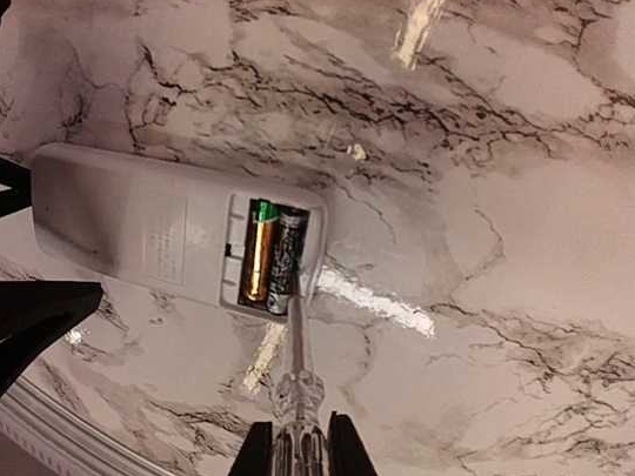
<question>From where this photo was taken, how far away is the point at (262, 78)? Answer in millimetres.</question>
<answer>It's about 140 millimetres away.</answer>
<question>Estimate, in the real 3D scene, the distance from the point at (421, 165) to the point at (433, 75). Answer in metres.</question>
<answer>Approximately 0.032 metres.</answer>
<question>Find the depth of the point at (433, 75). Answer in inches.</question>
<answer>Close to 5.1 inches.</answer>
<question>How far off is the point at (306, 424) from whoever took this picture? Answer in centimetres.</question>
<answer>About 8.8 centimetres.</answer>
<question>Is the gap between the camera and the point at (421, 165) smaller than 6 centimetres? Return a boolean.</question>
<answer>false</answer>
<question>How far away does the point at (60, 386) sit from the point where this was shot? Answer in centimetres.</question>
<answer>About 23.0 centimetres from the camera.</answer>
